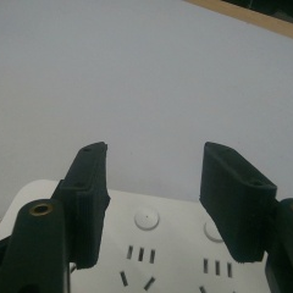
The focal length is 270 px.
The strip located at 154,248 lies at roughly 15.0 centimeters from the camera.
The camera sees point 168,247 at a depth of 15.1 centimeters.
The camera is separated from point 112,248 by 14.9 centimeters.
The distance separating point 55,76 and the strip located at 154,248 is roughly 24.4 centimeters.
